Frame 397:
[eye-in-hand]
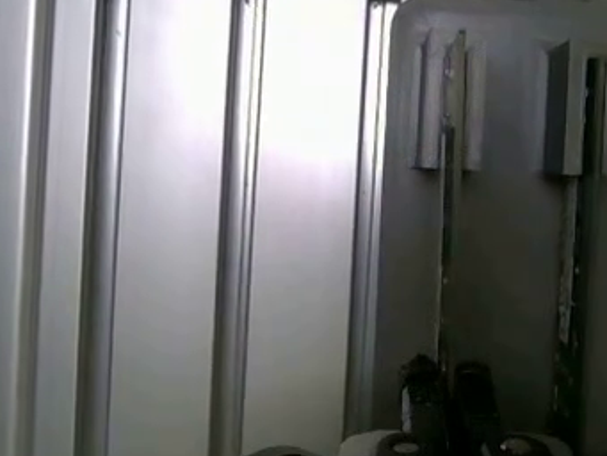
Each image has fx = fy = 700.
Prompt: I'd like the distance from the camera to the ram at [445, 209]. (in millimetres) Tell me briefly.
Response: It's about 188 millimeters away.

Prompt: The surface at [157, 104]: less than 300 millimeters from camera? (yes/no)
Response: yes

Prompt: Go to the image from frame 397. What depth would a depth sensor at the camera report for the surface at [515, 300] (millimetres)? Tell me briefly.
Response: Approximately 192 millimeters.

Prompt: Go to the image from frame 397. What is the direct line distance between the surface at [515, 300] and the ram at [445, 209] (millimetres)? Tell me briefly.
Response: Estimated: 33 millimeters.

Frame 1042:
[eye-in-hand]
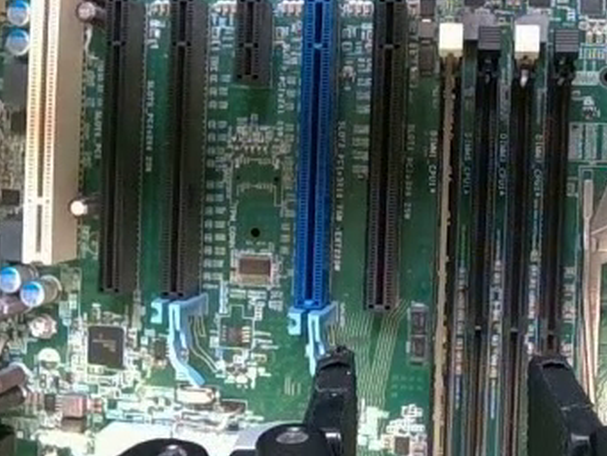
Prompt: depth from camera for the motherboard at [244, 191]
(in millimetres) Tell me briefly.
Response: The motherboard at [244, 191] sits about 217 millimeters away.

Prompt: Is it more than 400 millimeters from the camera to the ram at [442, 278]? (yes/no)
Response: no

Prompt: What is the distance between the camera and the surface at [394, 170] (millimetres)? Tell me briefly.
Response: About 202 millimeters.

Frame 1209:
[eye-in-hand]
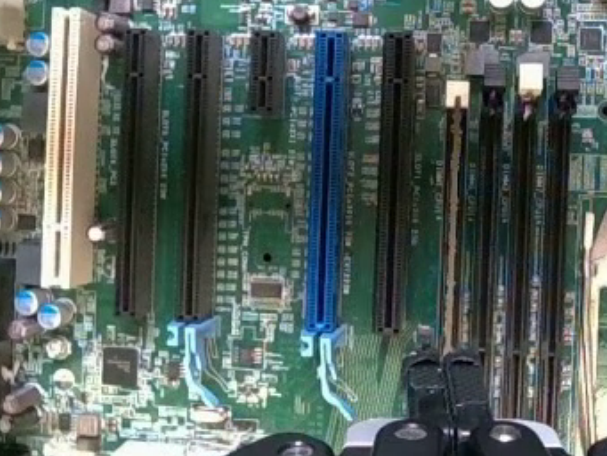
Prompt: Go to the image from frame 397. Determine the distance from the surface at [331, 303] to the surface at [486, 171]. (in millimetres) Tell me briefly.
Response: About 59 millimeters.

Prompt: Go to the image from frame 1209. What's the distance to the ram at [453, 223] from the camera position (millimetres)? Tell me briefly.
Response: Looks like 210 millimeters.

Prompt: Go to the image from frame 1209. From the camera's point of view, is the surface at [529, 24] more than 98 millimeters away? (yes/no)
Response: yes

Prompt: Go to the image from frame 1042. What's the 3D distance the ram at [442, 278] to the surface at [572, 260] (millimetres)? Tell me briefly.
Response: Close to 38 millimeters.

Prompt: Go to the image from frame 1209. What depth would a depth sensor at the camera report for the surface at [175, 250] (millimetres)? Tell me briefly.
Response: 231 millimeters or so.

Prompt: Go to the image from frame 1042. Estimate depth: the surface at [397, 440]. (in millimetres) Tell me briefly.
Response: 211 millimeters or so.

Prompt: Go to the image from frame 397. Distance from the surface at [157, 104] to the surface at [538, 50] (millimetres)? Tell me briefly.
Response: About 110 millimeters apart.

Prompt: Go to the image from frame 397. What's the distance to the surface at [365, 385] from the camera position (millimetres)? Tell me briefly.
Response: Estimated at 207 millimeters.

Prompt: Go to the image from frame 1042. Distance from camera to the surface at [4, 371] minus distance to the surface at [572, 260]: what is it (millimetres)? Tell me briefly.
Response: About 37 millimeters further away.

